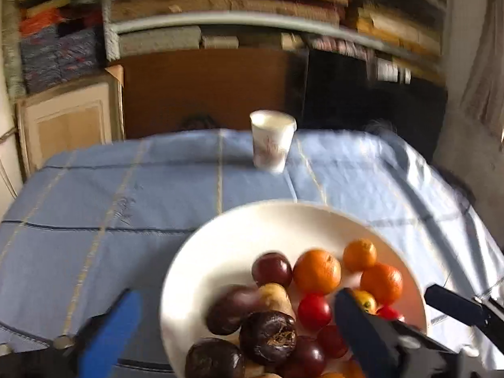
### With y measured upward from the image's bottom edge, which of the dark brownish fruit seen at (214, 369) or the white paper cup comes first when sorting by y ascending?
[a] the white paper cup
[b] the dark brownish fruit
[b] the dark brownish fruit

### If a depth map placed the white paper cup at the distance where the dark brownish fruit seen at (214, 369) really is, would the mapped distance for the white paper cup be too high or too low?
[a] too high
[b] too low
[b] too low

